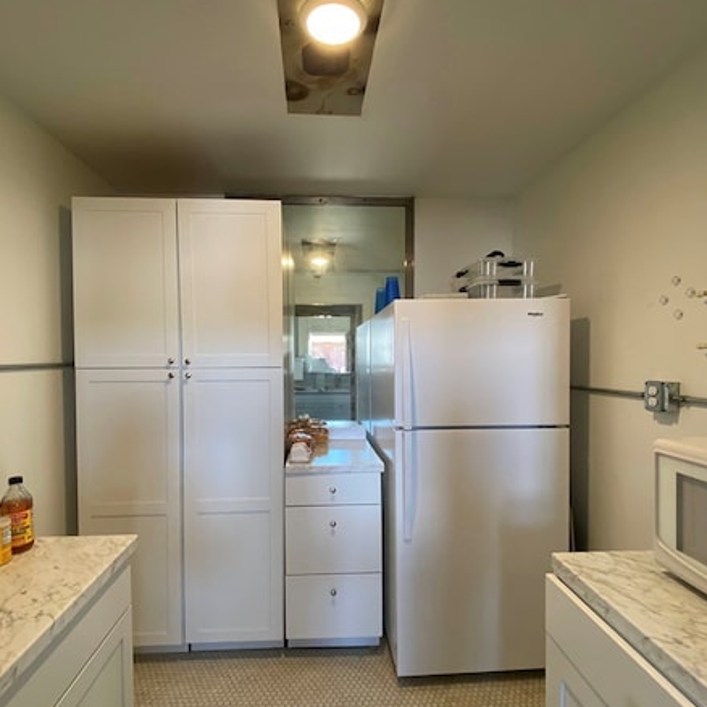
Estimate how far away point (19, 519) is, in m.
1.158
